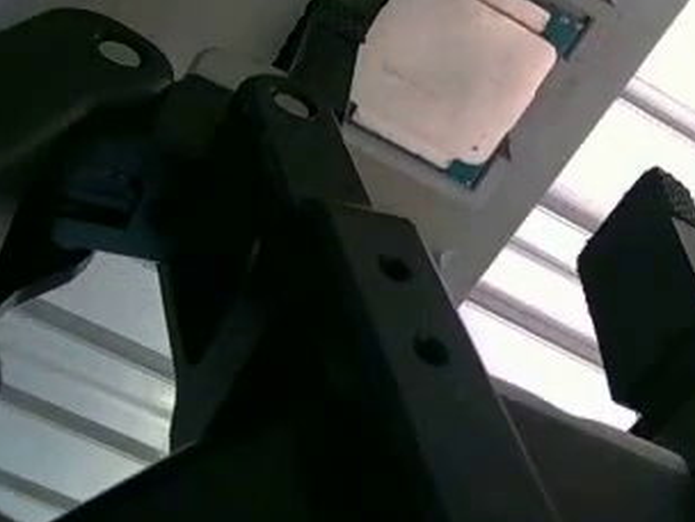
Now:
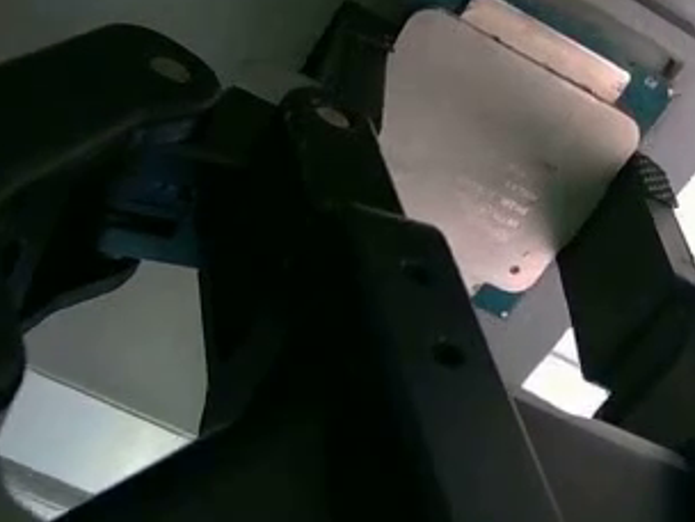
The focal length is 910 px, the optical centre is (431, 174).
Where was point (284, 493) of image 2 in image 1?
on the gripper
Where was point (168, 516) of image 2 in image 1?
on the gripper
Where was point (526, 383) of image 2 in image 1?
[495, 268]
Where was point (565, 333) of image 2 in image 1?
[522, 225]
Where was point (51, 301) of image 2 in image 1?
on the gripper
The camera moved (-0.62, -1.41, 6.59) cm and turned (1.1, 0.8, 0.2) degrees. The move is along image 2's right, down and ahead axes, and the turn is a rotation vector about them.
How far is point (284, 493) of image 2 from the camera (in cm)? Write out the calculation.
Same point in image 1: it moves with the camera, so can't triangulate
Depth ≈ 7.2 cm
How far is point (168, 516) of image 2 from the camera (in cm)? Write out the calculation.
Same point in image 1: it moves with the camera, so can't triangulate
Depth ≈ 6.6 cm
